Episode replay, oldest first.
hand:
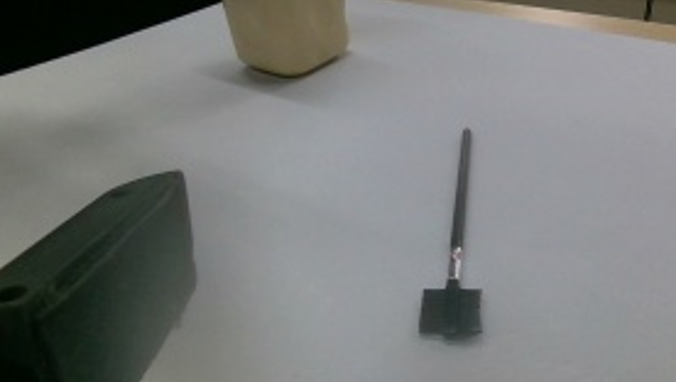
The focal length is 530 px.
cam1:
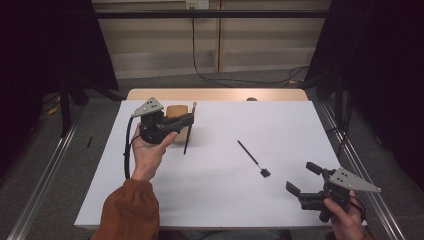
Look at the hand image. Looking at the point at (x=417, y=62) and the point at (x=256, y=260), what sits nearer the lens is the point at (x=256, y=260).
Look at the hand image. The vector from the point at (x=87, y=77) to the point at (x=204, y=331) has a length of 38 cm.
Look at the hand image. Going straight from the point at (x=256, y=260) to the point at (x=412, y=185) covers 10 cm.
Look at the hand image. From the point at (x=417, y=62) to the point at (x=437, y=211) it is 20 cm.
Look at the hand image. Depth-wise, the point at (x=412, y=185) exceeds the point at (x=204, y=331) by 6 cm.
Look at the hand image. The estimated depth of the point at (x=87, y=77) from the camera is 53 cm.
